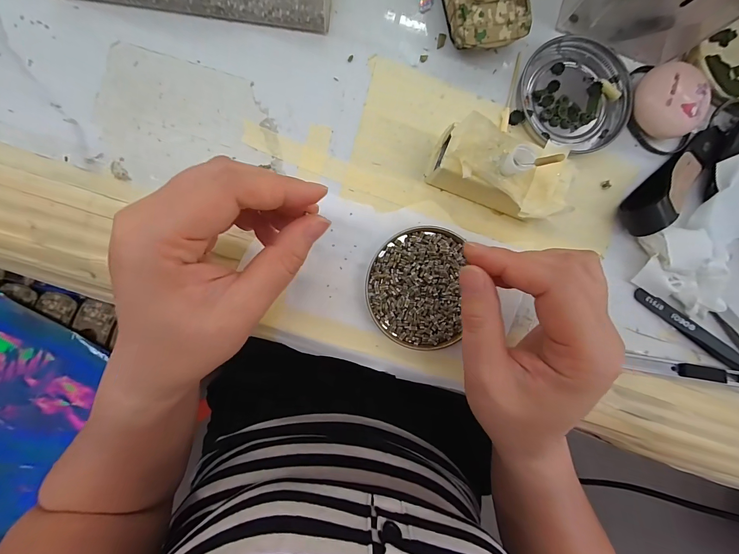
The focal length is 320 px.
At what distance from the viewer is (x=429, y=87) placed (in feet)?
0.728

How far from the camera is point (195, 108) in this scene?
209mm

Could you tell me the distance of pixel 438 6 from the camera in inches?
8.78

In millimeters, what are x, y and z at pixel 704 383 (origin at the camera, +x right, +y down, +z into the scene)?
(241, 77, 232)

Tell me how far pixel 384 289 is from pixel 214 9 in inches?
8.14

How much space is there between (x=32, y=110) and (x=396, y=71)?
0.766ft

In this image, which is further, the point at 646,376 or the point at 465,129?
the point at 646,376

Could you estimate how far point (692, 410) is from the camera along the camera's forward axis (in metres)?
0.228

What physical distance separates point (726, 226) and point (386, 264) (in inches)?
9.71

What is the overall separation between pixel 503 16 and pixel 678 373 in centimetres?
27.1

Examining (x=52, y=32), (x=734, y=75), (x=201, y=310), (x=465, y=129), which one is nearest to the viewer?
(x=201, y=310)

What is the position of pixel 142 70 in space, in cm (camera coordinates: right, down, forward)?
(-14.6, -13.3, 20.7)

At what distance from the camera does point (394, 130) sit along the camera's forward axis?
0.219m

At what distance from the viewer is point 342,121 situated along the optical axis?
0.710ft

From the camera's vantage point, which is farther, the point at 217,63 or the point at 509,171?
the point at 217,63

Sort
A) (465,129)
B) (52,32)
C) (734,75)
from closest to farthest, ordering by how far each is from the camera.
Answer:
(465,129)
(52,32)
(734,75)

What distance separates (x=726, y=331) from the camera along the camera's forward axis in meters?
0.237

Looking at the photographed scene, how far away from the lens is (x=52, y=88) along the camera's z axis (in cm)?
20.3

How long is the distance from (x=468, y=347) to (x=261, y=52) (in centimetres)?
22.6

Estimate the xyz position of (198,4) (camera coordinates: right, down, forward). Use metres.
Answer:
(-0.107, -0.170, 0.200)

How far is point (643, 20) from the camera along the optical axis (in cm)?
21.2

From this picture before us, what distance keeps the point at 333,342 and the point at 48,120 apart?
0.228 m

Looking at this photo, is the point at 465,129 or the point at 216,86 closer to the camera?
the point at 465,129
